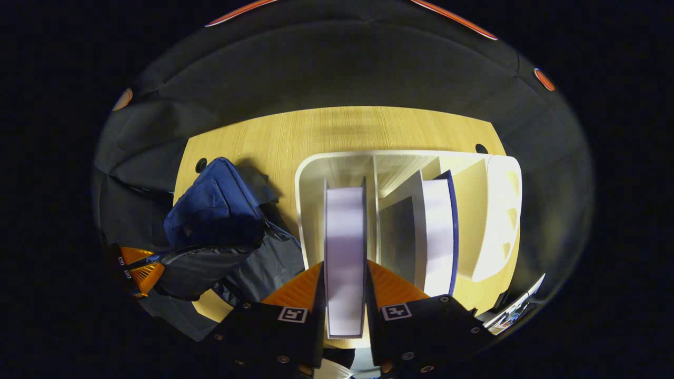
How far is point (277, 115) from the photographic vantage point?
0.389m

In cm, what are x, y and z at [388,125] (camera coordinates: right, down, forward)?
(12.8, -19.5, 38.1)

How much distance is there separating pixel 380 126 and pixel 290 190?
279 millimetres

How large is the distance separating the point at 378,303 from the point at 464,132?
557mm

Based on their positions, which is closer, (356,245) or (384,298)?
(384,298)

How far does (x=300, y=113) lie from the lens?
15.21 inches

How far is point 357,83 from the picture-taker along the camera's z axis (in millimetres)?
279

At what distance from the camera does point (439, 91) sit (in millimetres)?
277

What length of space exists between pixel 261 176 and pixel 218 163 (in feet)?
0.393

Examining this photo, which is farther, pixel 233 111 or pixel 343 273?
pixel 233 111

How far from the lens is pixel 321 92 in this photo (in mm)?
302

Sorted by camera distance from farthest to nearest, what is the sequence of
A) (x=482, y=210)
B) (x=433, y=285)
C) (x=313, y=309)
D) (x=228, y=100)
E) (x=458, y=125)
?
1. (x=458, y=125)
2. (x=228, y=100)
3. (x=482, y=210)
4. (x=433, y=285)
5. (x=313, y=309)

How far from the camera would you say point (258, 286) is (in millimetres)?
294

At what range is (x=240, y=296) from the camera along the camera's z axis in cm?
28.2

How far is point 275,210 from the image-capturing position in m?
0.332

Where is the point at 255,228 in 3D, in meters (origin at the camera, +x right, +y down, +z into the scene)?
(-0.148, 0.070, 0.271)

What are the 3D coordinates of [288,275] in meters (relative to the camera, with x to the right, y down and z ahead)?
(-0.104, 0.196, 0.309)

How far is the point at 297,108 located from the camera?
34.9 centimetres

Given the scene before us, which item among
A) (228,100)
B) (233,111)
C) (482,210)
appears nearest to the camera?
(482,210)

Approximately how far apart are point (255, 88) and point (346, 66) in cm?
17.3

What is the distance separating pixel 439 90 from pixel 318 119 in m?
0.317

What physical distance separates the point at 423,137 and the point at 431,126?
61 millimetres

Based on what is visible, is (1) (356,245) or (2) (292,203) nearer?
(1) (356,245)
